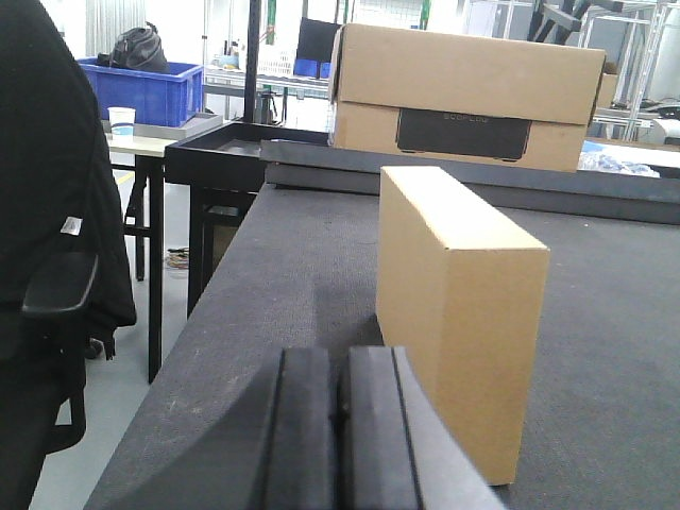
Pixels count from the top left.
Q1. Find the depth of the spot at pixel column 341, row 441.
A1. Approximately 8.3 centimeters.

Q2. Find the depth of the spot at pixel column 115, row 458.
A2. Approximately 31.2 centimeters.

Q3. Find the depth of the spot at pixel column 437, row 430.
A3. Approximately 8.3 centimeters.

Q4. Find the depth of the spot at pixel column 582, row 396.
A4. Approximately 41.7 centimeters.

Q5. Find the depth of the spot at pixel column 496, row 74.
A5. Approximately 93.7 centimeters.

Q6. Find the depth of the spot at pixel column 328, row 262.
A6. Approximately 64.2 centimeters.

